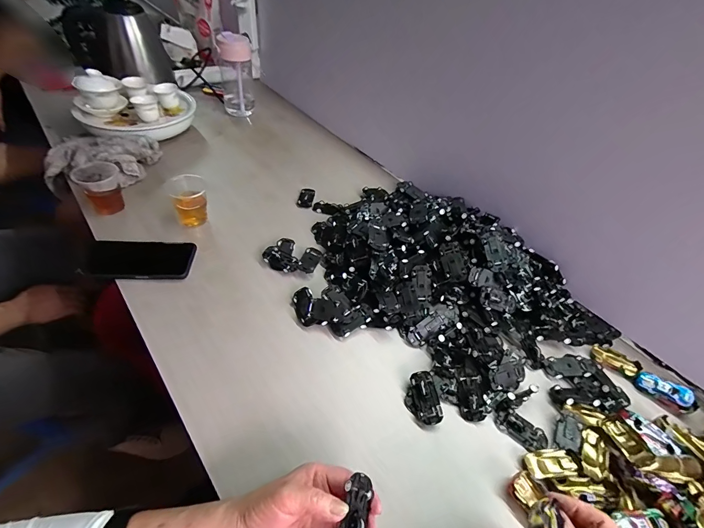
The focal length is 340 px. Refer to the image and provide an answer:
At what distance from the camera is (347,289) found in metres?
0.53

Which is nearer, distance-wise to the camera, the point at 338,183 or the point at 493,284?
the point at 493,284

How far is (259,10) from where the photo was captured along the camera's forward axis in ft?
3.47

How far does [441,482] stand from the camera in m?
0.39

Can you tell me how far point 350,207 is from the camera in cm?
67.9

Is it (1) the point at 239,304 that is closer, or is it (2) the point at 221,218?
(1) the point at 239,304

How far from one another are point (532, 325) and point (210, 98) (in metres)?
0.98

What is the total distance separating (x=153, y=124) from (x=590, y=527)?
3.135 ft

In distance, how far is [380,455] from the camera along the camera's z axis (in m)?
0.40

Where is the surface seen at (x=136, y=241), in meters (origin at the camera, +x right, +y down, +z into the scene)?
(-0.364, -0.038, 0.573)

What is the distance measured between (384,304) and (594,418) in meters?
0.31

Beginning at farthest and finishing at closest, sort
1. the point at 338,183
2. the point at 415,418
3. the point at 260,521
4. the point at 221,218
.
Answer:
1. the point at 338,183
2. the point at 221,218
3. the point at 415,418
4. the point at 260,521

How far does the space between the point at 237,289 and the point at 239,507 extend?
0.986 feet

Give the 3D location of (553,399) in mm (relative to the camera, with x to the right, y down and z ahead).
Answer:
(278, 187, 468)

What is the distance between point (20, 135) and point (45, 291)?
0.47m

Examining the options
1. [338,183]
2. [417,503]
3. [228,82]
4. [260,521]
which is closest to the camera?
[260,521]

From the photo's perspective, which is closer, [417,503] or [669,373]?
[417,503]

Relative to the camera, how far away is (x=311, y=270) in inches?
22.16

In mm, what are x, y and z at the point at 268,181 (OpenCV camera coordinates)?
(-183, -181, 746)

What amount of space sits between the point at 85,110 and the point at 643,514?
44.04 inches

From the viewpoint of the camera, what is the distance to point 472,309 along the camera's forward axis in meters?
0.53

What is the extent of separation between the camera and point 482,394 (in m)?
0.45

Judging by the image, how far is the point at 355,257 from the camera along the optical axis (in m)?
0.55
